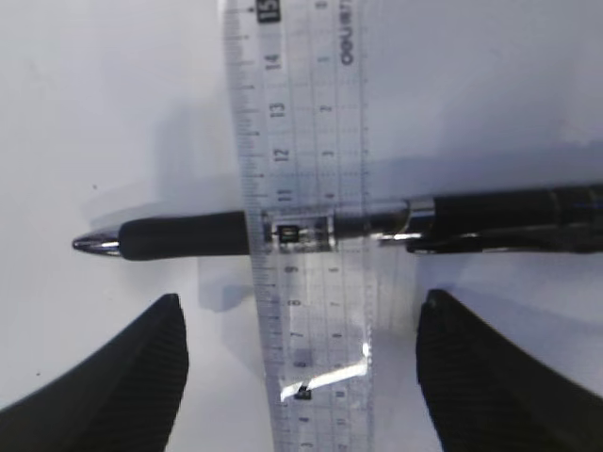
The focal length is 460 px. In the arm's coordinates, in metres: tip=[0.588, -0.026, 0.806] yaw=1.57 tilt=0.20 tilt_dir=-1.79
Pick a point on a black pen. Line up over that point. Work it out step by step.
Black pen: pixel (187, 235)
Going straight down, the gripper lands at: (299, 305)
Offset right in the image ≈ -0.029 m
Offset up in the image ≈ 0.018 m
Image right, in the arm's axes = (cos(yaw), sin(yaw)) = (cos(1.57), sin(1.57)) = (0.001, 1.000)
Image up, in the arm's axes = (-sin(yaw), cos(yaw)) = (-1.000, 0.001)
Move = offset right · image right + offset up · image up = -0.029 · (0.001, 1.000) + 0.018 · (-1.000, 0.001) = (-0.018, -0.029) m
New position = tip + move = (0.588, -0.026) + (-0.018, -0.029) = (0.570, -0.055) m
Length of the move = √((-0.018)² + (-0.029)²) = 0.034 m
Already lined up (within 0.02 m)? 0.034 ≥ 0.02, so no
